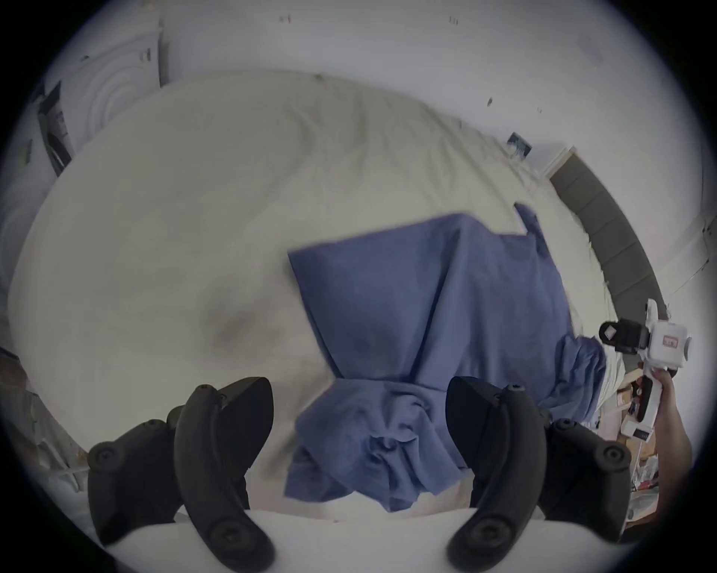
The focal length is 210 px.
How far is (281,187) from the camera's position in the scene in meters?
0.206

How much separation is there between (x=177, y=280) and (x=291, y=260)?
0.105 meters

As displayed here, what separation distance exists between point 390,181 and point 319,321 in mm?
209

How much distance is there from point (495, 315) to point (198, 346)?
29.5cm

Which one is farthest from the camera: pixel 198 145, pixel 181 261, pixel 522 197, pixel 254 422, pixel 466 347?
pixel 522 197

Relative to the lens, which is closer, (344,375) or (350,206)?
(344,375)

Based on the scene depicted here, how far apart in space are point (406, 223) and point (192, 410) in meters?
0.243

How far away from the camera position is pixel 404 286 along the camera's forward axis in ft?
0.621

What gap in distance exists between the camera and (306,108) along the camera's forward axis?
316 millimetres

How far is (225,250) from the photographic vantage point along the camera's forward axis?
16.2cm

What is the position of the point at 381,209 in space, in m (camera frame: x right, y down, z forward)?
(0.026, -0.088, 0.231)

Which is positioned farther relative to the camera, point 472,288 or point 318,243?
point 472,288

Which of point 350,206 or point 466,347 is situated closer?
point 466,347

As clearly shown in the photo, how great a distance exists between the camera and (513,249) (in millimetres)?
290

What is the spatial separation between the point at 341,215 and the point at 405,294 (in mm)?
103

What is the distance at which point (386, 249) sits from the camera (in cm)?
20.2

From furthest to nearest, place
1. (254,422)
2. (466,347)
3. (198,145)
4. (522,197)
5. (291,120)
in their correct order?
1. (522,197)
2. (291,120)
3. (198,145)
4. (466,347)
5. (254,422)

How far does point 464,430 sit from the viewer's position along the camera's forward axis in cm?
7.1

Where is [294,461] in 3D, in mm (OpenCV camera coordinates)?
(-45, 122, 111)

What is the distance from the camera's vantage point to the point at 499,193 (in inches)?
15.25

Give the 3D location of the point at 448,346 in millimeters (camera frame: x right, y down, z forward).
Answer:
(80, 53, 175)

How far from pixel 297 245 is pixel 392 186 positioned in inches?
6.10

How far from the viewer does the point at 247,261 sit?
165mm
